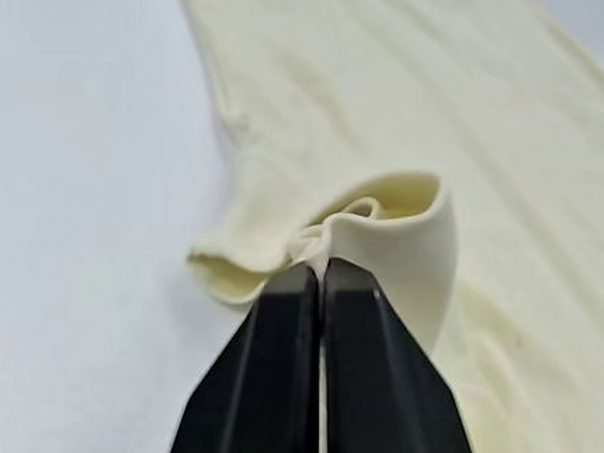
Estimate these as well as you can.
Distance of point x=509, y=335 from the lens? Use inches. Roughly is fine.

About 7 in.

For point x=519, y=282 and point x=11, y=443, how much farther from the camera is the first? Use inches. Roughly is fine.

About 3 in.

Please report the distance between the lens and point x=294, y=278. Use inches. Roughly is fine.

About 3 in.

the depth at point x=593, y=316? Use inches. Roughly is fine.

About 7 in.

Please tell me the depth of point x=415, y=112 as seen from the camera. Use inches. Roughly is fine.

About 10 in.

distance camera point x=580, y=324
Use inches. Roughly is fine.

About 7 in.

